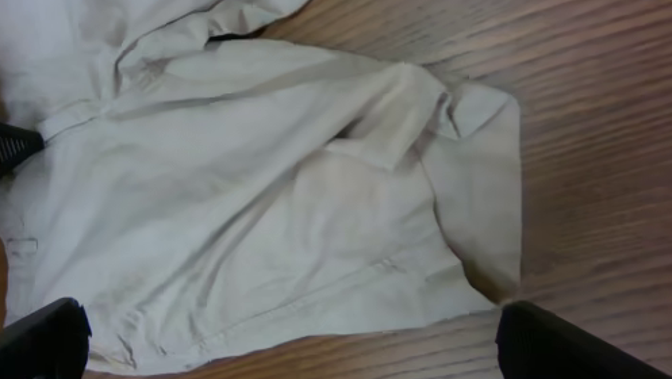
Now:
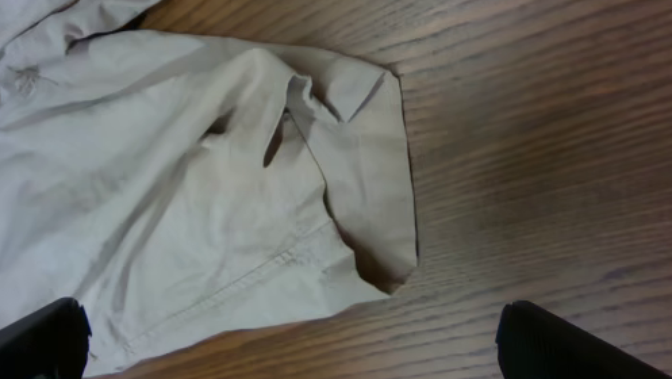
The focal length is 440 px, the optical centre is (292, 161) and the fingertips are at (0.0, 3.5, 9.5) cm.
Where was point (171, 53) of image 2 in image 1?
[301, 61]
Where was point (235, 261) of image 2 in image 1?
[332, 265]
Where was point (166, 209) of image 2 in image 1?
[267, 209]
